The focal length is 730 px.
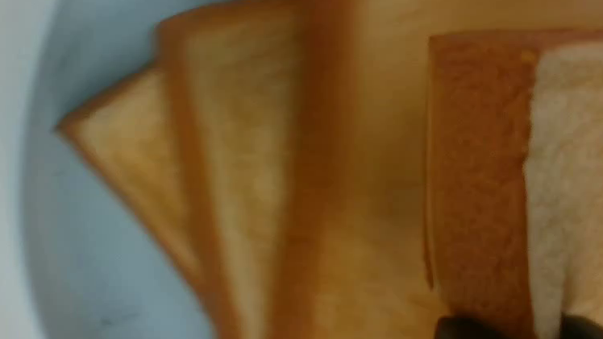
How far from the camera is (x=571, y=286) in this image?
11.0 cm

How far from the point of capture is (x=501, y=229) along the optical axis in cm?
10.4

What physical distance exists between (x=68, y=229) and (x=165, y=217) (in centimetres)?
2.5

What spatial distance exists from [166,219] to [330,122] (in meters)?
0.043

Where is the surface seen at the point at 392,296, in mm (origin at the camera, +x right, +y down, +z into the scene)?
(17, 24, 141)

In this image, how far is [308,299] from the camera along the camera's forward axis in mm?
146

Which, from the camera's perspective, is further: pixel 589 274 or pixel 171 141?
pixel 171 141

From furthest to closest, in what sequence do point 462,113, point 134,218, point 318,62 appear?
point 134,218 > point 318,62 > point 462,113

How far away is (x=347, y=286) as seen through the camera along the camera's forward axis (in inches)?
5.63

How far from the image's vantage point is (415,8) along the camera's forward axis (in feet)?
0.476

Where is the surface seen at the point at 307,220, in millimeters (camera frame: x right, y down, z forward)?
(1, 10, 146)

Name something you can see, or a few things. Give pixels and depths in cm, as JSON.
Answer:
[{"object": "crust", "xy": [479, 174], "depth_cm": 10.5}]

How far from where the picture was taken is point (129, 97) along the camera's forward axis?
5.77 inches

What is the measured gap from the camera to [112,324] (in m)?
0.172

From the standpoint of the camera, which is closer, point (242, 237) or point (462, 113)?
point (462, 113)

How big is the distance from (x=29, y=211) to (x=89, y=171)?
0.053 feet

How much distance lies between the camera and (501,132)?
0.101 meters

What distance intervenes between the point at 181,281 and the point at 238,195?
1.76 inches
